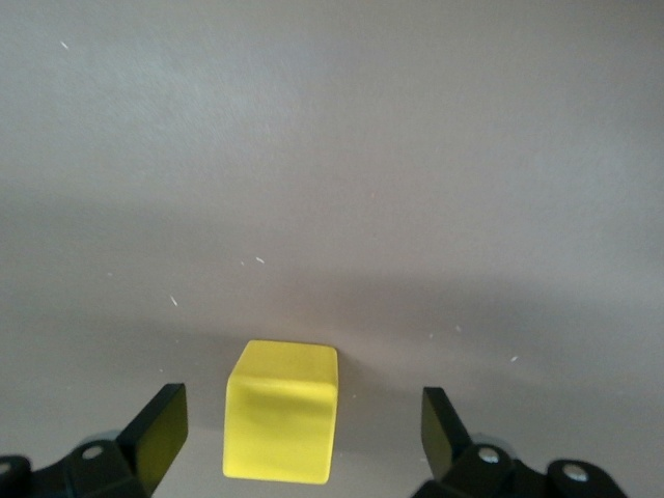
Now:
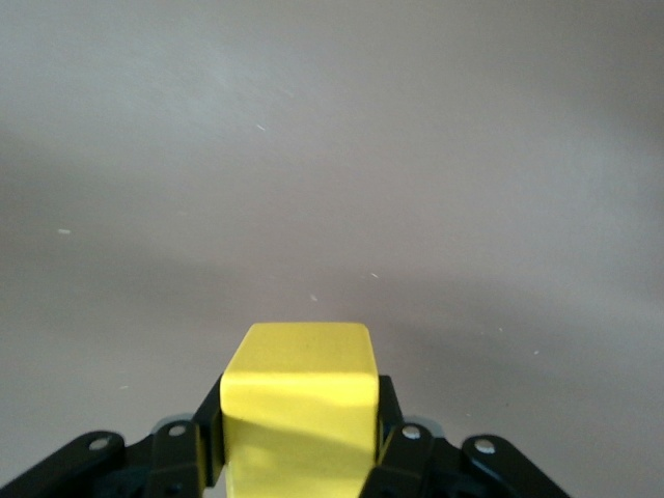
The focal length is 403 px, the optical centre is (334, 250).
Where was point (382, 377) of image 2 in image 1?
on the gripper
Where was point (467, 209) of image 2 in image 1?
[391, 156]
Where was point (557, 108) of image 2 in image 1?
out of view
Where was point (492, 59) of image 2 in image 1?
out of view
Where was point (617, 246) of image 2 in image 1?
[618, 198]
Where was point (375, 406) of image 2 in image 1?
moved
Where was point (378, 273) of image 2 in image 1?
[268, 263]
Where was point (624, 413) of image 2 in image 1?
[647, 445]
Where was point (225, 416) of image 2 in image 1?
moved
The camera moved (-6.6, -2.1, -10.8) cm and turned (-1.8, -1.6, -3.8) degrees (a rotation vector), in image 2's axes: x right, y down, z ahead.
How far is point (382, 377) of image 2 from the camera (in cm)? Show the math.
In image 1: it moves with the camera, so can't triangulate
Estimated depth ≈ 14.9 cm
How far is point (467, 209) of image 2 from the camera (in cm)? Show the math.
In image 1: (391, 156)
Lens distortion: small
Corrected for the turn = (391, 156) rotated by (1.8, 1.6, 3.8) degrees = (410, 147)
Parallax in y = 147 - 209 = -62 px
Pixels from centre = 147 - 250 = -103 px
Depth = (focal length × move down - pixels from centre × move ahead) / parallax = (403 × (-2.1) - (-103) × (-10.8)) / (-62) = (-846.3 - 1112.4) / (-62) = -1958.7 / (-62) = 31.6 cm
